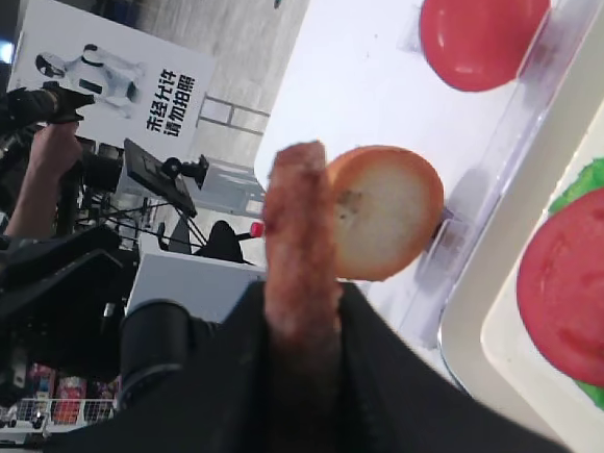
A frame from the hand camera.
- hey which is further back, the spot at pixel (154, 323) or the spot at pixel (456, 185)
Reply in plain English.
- The spot at pixel (154, 323) is the more distant one.
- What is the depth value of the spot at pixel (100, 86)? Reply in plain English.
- It's 301.6 centimeters away.
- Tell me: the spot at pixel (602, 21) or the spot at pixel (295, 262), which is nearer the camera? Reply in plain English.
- The spot at pixel (295, 262).
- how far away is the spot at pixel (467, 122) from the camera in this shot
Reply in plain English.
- The spot at pixel (467, 122) sits about 35.8 centimeters away.
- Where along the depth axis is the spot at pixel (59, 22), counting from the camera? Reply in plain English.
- Approximately 290.4 centimeters.
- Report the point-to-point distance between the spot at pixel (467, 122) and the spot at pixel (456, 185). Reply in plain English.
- Around 4.7 centimeters, point to point.
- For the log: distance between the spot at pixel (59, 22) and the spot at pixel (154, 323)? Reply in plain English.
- Around 305.3 centimeters, point to point.
